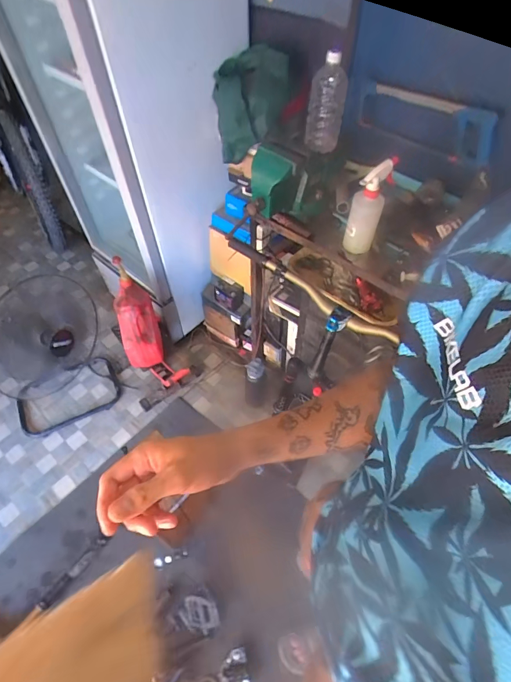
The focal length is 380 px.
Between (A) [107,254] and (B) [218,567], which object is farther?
(A) [107,254]

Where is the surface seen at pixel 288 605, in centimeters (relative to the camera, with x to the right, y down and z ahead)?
(11.3, 89.5, 127.8)

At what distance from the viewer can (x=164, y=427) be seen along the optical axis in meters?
1.738

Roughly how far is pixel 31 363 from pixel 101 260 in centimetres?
61.8

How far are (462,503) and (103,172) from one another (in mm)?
1596

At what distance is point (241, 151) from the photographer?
1.211 m

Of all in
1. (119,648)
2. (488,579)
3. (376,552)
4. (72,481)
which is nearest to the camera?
(488,579)

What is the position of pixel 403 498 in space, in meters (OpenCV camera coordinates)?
(0.129, 0.138, 0.330)

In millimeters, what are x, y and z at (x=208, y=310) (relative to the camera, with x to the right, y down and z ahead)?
(-215, -139, 1719)

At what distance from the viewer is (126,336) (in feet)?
4.568

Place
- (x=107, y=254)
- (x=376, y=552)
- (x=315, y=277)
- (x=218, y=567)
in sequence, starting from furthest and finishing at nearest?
(x=107, y=254) → (x=218, y=567) → (x=315, y=277) → (x=376, y=552)

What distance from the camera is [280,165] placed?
88.2cm

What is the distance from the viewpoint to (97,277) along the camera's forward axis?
2263mm

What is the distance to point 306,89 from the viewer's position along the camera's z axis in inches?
46.73

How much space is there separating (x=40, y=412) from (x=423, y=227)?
5.483 ft

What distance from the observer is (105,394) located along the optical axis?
1791mm

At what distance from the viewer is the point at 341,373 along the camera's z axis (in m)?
1.342

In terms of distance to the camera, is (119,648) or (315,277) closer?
(119,648)

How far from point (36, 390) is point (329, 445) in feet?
5.154

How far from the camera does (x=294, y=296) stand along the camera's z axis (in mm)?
1395

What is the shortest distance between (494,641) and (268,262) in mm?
926

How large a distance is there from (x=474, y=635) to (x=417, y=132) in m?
1.166

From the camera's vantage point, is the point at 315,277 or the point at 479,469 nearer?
the point at 479,469
